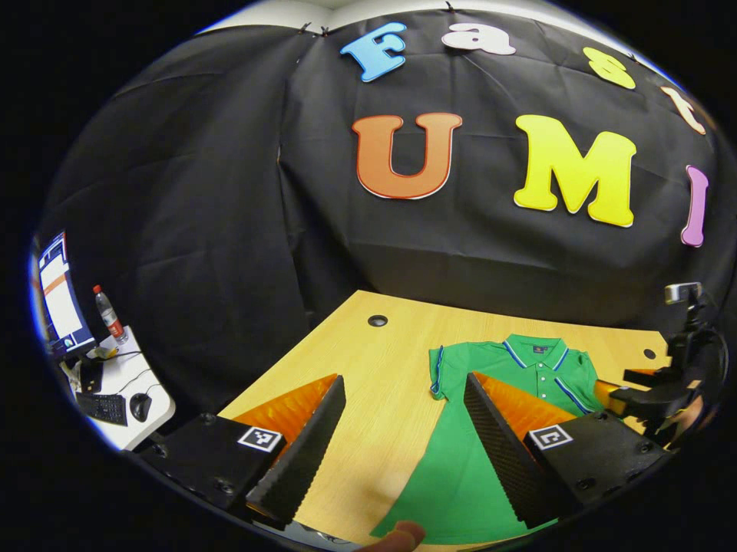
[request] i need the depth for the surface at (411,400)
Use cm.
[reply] about 37.4 centimetres
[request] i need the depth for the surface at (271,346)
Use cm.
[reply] about 81.6 centimetres
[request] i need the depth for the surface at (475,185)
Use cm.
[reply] about 53.2 centimetres
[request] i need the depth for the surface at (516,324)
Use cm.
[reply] about 55.6 centimetres
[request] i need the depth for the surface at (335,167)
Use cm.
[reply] about 66.9 centimetres
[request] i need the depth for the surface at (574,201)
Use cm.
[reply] about 41.3 centimetres
